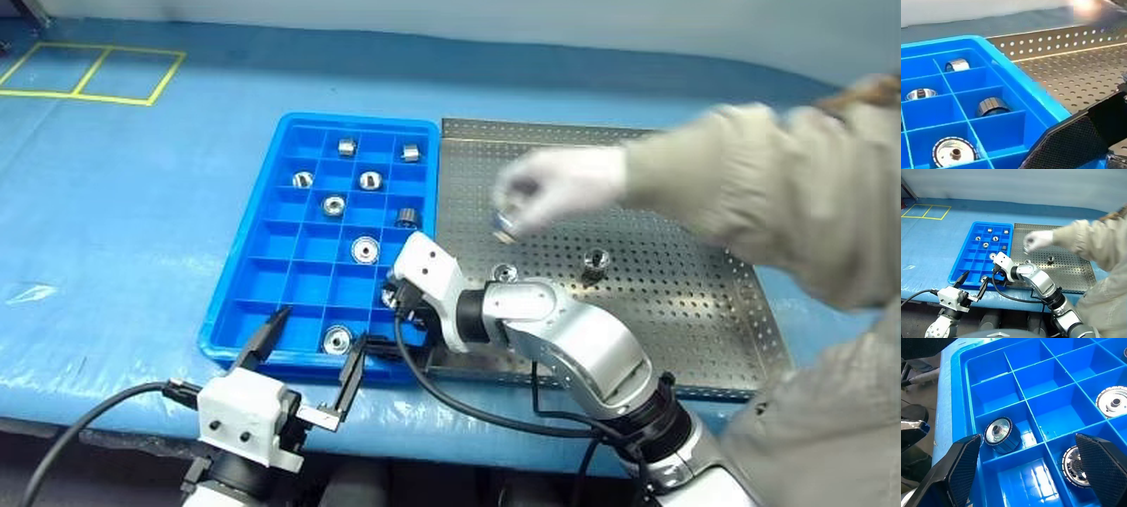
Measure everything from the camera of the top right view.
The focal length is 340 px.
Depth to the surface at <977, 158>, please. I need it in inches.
The estimated depth of the surface at <977, 158> from the camera is 9.9 inches.
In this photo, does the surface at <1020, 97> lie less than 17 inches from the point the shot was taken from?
Yes.
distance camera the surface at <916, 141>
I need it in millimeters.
Along the camera's viewing axis, the surface at <916, 141> is 262 millimeters out.
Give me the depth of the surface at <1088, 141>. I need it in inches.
Seen from the camera, the surface at <1088, 141> lies at a depth of 7.2 inches.
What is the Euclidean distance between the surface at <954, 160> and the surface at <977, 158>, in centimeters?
The 3D distance between the surface at <954, 160> and the surface at <977, 158> comes to 1.7 centimeters.
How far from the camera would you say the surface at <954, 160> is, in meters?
The distance from the camera to the surface at <954, 160> is 0.247 meters.
